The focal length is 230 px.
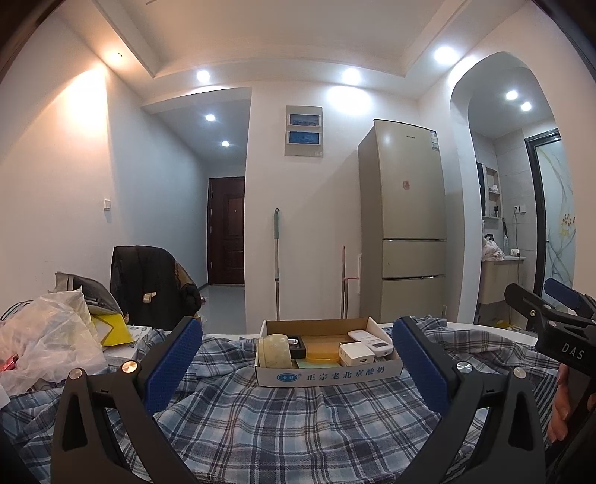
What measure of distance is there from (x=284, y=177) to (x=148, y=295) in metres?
1.341

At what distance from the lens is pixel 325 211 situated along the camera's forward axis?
179.5 cm

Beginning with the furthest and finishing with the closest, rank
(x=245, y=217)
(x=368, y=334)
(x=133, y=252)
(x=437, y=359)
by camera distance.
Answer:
(x=245, y=217), (x=133, y=252), (x=368, y=334), (x=437, y=359)

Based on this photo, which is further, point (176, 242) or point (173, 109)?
point (176, 242)

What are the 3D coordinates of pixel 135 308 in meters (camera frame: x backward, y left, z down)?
(-1.178, 1.056, 0.367)

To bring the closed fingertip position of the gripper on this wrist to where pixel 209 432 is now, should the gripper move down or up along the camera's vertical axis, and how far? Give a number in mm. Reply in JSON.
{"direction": "down", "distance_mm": 178}

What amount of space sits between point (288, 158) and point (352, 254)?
94.1 cm

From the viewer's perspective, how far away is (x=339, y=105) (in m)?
1.759

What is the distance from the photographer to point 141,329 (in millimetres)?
416

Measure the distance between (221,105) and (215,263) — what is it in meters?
3.021

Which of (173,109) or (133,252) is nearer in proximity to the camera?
(133,252)

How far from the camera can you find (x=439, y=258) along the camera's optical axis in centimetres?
135.2

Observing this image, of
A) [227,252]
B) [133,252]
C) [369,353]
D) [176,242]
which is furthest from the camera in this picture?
[227,252]

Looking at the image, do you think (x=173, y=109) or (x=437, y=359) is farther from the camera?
(x=173, y=109)

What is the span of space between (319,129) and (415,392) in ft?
6.404

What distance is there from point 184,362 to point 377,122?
1.618m

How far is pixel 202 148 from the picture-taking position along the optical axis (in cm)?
336.2

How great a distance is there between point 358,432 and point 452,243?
1.841 meters

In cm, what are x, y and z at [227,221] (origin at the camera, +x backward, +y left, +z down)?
(-431.4, 138.6, -58.2)

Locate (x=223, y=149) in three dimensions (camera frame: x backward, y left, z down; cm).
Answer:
(-346.1, 126.2, -172.6)

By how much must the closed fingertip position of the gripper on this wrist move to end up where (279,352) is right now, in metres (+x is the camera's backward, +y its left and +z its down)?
(-0.180, 0.026, 0.112)

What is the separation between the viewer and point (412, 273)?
134.9cm

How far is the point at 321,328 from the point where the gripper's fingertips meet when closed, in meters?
0.379

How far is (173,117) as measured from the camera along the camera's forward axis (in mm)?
2183

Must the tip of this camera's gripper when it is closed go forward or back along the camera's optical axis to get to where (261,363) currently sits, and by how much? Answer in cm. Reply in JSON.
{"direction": "forward", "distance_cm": 17.1}

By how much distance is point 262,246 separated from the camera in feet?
5.846

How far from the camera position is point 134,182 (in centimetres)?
185.3
